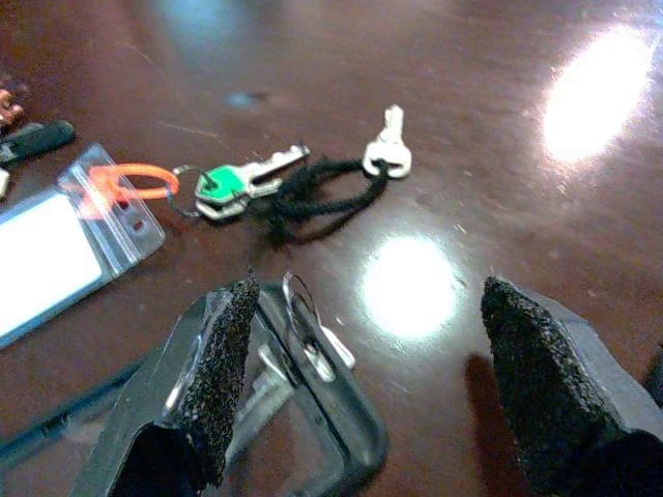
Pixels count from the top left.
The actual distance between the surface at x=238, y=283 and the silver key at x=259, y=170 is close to 88 millimeters.
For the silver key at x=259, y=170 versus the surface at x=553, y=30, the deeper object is the surface at x=553, y=30.
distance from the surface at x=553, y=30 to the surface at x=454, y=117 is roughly 106 millimeters
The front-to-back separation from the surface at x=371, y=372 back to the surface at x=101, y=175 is 63 millimeters.
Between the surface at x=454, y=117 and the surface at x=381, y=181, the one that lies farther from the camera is the surface at x=454, y=117.
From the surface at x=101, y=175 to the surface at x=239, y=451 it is 139 millimeters.
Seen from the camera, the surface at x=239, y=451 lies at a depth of 111 millimeters.
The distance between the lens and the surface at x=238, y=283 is 101 millimeters.
